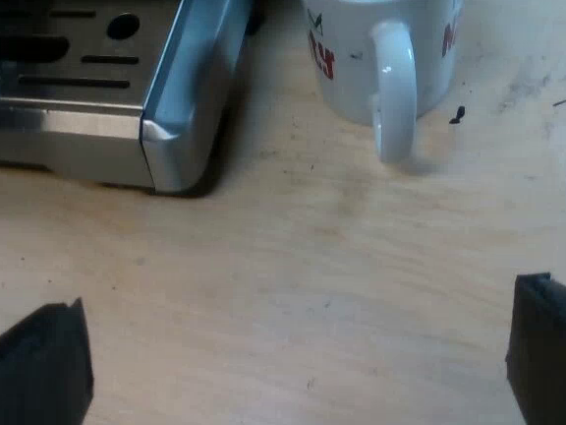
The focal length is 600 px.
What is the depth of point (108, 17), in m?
0.345
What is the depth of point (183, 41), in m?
0.329
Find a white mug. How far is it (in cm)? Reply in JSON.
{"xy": [384, 11], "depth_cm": 27.0}
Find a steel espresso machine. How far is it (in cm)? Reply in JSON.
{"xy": [100, 56], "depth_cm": 33.2}
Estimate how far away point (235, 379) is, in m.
0.293
